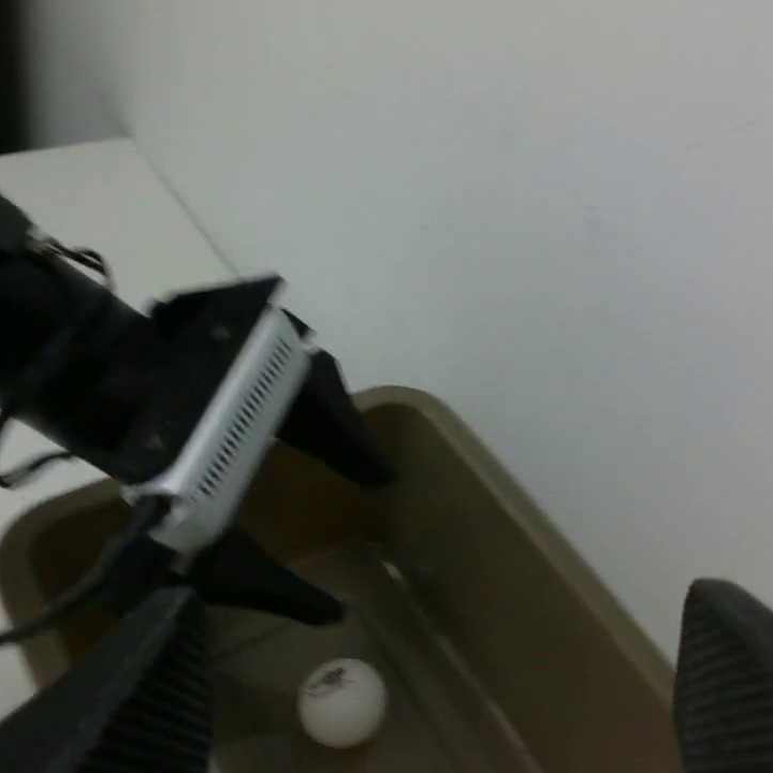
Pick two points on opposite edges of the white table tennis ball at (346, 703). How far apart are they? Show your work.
True size ≈ 4.3 cm
Edge pixels: (297, 703), (385, 703)
Size in the image = 385 - 297 = 88 px
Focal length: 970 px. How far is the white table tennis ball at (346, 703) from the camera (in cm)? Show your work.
Distance from the camera = focal length × true size / size in the image = 970 × 4.3 / 88 = 47.4 cm
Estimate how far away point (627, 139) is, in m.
0.375
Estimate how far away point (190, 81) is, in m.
0.687
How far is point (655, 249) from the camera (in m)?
0.378
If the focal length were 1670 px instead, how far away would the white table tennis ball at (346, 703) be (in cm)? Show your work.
Distance from the camera = focal length × true size / size in the image = 1670 × 4.3 / 88 = 81.6 cm
